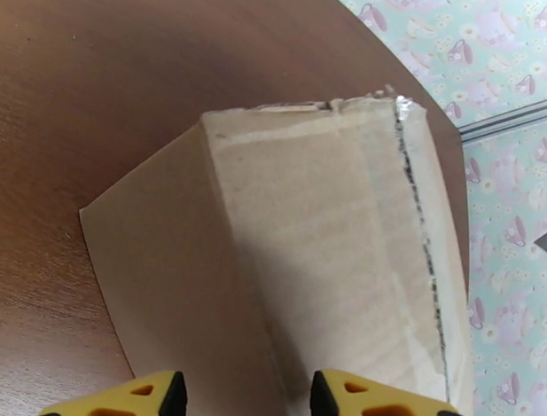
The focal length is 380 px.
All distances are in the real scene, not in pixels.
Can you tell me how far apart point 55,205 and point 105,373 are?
0.361 feet

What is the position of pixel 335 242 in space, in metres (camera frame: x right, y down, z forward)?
(0.018, 0.010, 0.106)

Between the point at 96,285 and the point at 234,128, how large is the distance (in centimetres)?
16.9

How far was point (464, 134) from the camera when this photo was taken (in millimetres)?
793

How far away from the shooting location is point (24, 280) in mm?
178

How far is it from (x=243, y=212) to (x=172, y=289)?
0.173ft

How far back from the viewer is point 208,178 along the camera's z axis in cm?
9.1

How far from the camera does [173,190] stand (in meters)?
0.107

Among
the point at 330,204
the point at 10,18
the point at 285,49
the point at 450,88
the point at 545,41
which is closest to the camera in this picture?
the point at 330,204

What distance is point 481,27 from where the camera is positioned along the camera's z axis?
51.4 centimetres

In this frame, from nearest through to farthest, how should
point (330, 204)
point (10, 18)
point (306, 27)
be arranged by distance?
point (330, 204) < point (10, 18) < point (306, 27)

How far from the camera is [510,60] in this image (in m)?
0.565

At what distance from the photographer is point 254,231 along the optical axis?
0.303 feet

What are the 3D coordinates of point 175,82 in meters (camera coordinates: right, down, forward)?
(-0.076, -0.097, 0.273)

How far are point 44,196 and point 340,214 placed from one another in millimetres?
181

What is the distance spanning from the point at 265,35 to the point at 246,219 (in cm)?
32.0

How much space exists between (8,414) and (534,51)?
865 millimetres

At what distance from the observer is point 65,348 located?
187 millimetres

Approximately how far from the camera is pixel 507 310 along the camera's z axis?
616 mm

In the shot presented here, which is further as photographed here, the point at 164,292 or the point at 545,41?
the point at 545,41

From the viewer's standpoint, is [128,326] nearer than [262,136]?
No

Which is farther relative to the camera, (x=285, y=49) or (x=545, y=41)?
(x=545, y=41)

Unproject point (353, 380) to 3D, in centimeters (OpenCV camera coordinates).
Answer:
(1.9, 4.1, 8.0)
